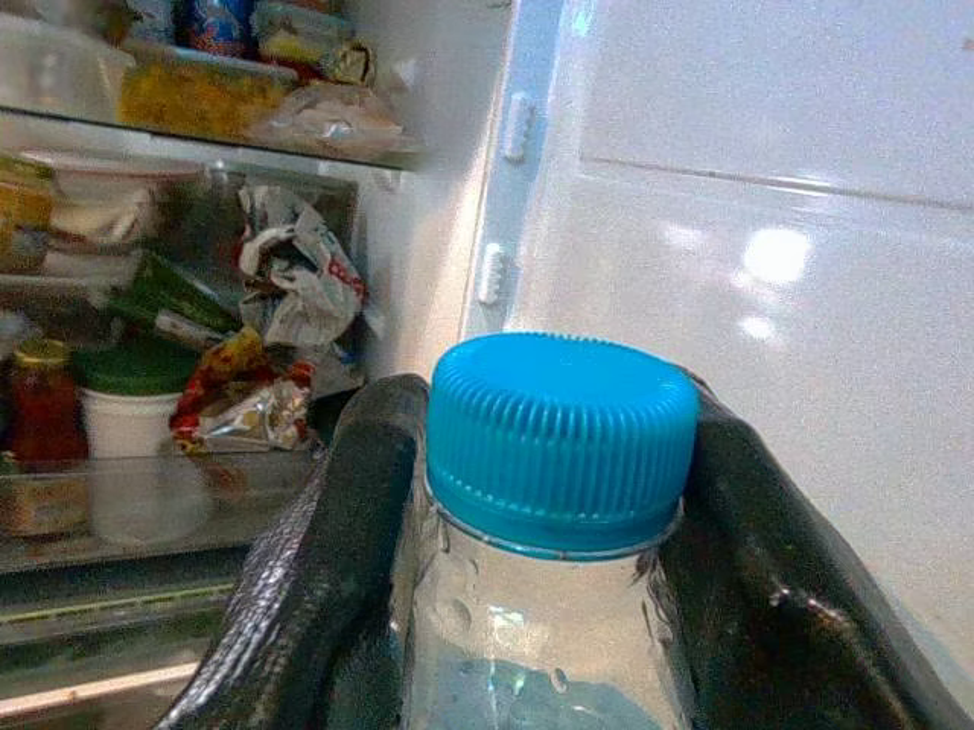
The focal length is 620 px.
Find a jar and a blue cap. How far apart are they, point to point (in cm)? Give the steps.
Jar: pixel (25, 181), depth: about 50.2 cm
Blue cap: pixel (559, 447), depth: about 6.1 cm
Gap across the image: about 41.1 cm
Depth gap = 50.2 - 6.1 = 44.1 cm
Straight-line distance = sqrt(gap across the image^2 + depth gap^2) = sqrt(41.1^2 + 44.1^2) = 60.3 cm
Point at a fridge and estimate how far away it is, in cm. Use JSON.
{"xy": [725, 189], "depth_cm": 21.0}
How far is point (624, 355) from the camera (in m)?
0.078
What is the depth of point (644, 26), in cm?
25.1
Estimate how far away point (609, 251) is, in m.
0.269
